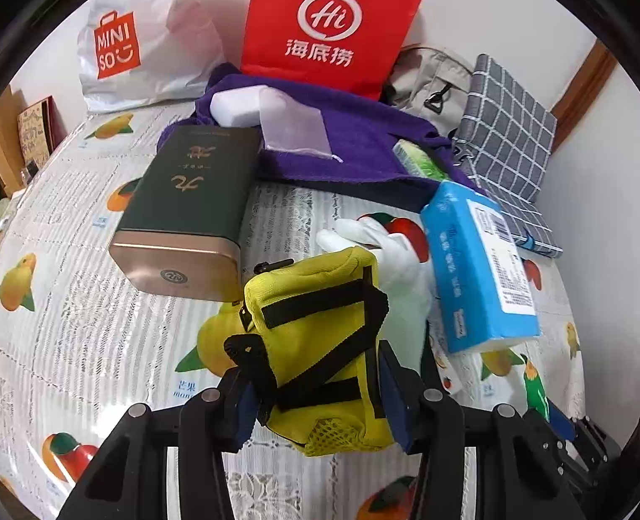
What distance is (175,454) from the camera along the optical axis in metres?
0.10

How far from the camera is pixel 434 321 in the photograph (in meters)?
0.20

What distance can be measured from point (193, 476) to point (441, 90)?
0.50 m

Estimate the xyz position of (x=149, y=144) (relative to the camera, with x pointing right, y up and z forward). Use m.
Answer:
(-0.198, 0.140, 0.232)

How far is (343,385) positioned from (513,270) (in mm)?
192

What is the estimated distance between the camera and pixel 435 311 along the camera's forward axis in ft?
0.69

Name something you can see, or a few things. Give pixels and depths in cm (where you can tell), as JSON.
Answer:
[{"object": "tablecloth", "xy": [73, 307]}, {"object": "yellow pouch", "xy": [321, 349], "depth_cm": 10.5}, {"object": "blue tissue pack", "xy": [480, 274], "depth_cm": 17.1}, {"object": "green tin", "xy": [191, 223], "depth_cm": 12.3}, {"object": "white glove", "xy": [379, 240], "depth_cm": 17.6}]

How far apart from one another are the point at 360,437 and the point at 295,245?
15.1 centimetres

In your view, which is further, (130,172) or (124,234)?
(130,172)

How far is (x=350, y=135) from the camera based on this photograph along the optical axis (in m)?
0.32

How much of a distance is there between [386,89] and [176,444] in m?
0.50

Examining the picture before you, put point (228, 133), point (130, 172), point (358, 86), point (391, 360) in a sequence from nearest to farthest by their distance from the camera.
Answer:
1. point (391, 360)
2. point (228, 133)
3. point (130, 172)
4. point (358, 86)

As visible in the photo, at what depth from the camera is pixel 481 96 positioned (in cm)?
27.1

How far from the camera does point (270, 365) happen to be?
97 millimetres

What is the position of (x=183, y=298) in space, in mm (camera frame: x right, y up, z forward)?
(-96, -26, 162)

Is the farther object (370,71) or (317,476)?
(370,71)

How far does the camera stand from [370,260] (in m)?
0.12

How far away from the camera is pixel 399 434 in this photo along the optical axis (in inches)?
2.58
